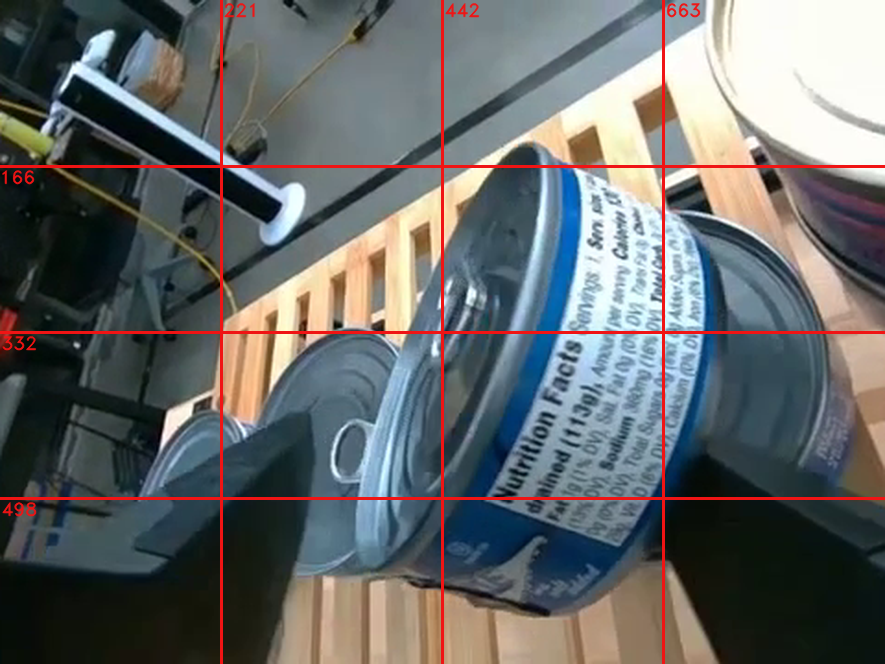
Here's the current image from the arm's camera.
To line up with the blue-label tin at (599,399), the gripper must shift right.
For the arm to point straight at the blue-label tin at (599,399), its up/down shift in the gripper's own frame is 0.02 m up.
